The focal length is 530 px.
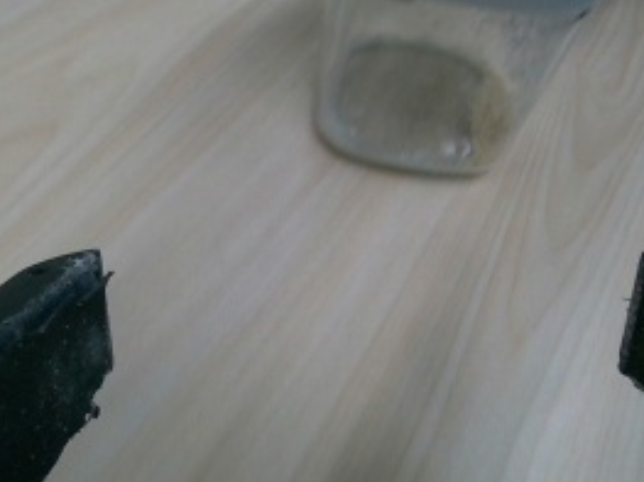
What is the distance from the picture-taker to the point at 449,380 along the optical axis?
0.488ft

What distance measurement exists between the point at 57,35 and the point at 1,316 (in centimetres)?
18.2

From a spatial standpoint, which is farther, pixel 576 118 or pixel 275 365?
pixel 576 118

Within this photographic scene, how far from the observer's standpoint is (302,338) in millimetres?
151

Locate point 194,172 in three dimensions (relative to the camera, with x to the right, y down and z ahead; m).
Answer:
(-0.043, -0.023, 0.178)

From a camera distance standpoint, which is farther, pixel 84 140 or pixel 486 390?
pixel 84 140

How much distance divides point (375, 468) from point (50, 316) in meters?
0.094

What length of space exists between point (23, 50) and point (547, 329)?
8.39 inches

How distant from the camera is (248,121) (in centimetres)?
19.4

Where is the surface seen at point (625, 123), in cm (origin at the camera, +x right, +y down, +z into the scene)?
(12.4, -4.8, 21.6)

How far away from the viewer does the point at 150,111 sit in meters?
0.191

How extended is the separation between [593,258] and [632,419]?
0.053 metres

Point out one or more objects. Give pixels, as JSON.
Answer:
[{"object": "jar", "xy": [424, 77]}]

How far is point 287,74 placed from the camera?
0.689 feet

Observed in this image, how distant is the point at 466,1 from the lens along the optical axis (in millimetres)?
125

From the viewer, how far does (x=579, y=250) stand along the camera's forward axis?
0.584 feet

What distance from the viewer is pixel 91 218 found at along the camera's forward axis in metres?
0.164
